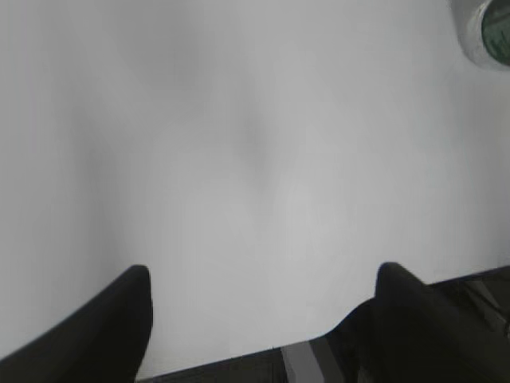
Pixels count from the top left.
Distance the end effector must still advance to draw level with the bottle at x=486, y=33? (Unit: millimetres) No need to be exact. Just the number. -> 222
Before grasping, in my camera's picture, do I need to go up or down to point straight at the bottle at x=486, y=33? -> up
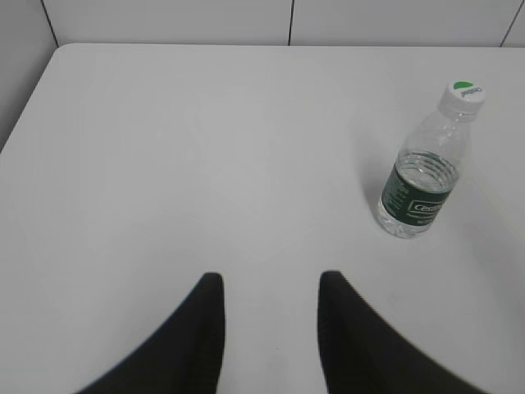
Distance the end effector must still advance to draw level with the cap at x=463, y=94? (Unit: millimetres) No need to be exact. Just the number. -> 246
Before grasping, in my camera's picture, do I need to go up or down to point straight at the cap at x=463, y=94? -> up
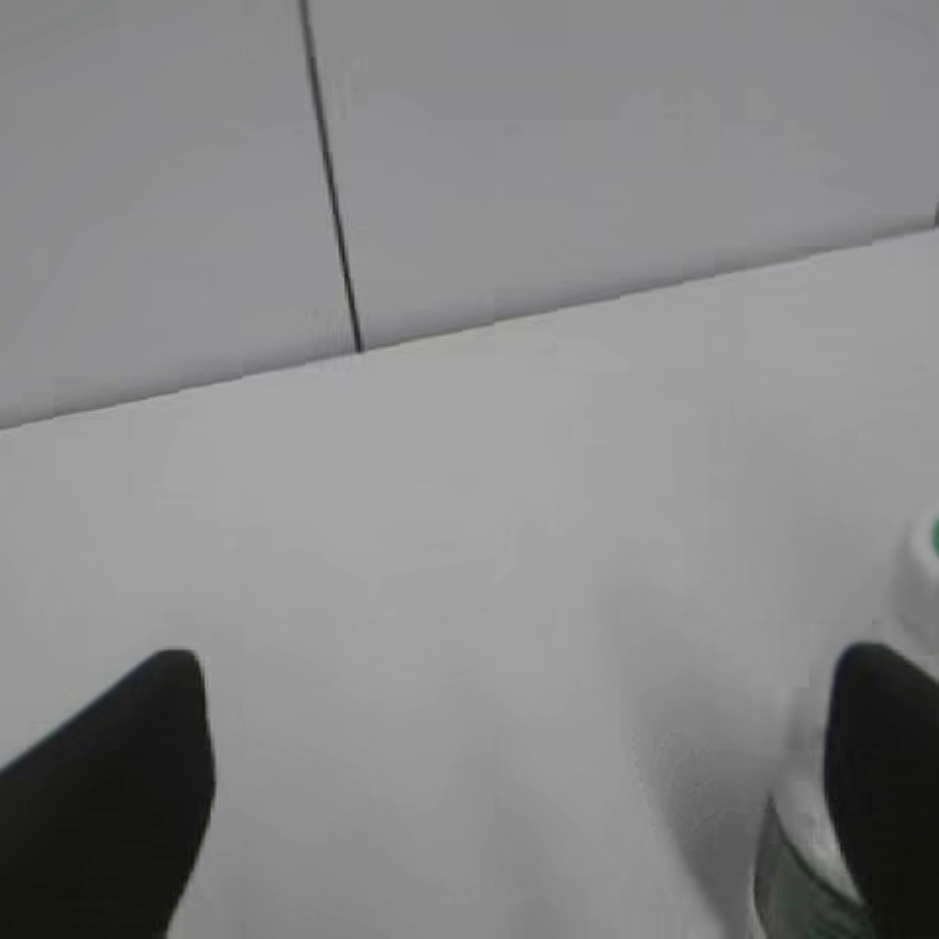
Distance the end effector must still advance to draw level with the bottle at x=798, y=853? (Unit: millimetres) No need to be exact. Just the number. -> 97
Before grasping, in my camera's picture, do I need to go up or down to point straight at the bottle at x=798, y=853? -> down
